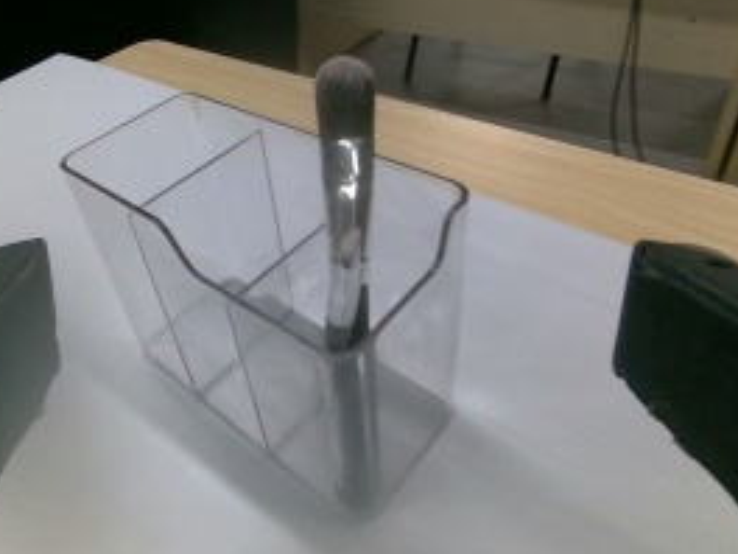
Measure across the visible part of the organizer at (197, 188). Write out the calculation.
Physical size ≈ 15.0 cm
Opposite edges: (122, 126), (452, 390)
Size in the image = √((452 - 122)² + (390 - 126)²) = 423 px
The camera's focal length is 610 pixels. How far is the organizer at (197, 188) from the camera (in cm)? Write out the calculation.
Depth = focal length × physical size / size in the image = 610 × 15.0 / 423 = 21.6 cm
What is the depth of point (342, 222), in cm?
18.6
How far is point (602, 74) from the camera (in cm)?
172.1
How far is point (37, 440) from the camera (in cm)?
24.1
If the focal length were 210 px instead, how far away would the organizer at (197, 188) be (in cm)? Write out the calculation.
Depth = focal length × physical size / size in the image = 210 × 15.0 / 423 = 7.4 cm
